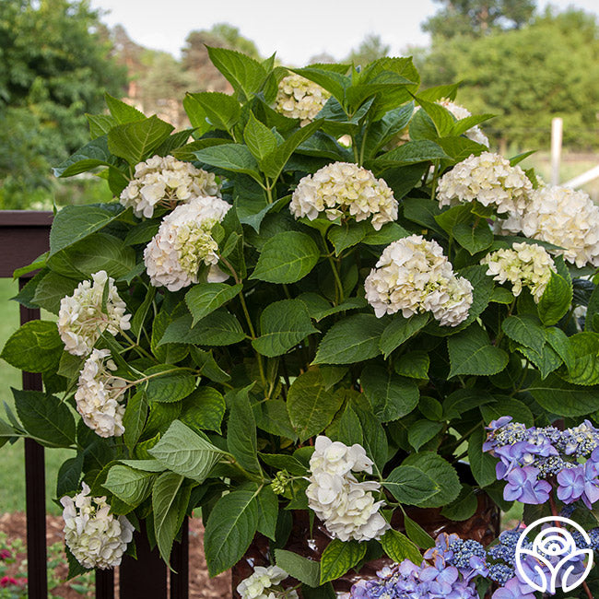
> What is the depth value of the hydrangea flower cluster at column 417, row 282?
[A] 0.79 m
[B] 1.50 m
B
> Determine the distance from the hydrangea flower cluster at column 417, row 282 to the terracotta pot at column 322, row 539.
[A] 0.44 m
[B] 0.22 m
A
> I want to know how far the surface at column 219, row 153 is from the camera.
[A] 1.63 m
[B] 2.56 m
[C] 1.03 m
A
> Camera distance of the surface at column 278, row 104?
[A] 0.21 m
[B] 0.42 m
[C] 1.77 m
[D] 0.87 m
C
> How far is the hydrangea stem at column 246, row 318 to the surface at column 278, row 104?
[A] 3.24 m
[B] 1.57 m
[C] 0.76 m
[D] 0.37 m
D
